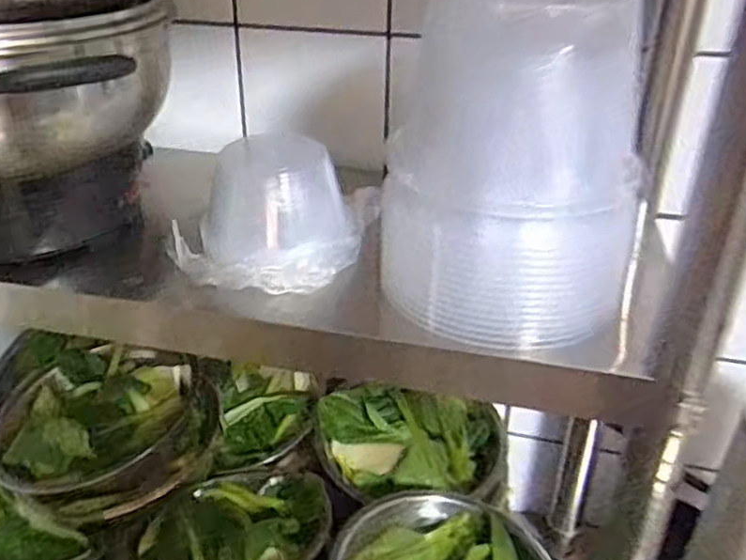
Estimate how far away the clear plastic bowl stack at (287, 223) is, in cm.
52.0
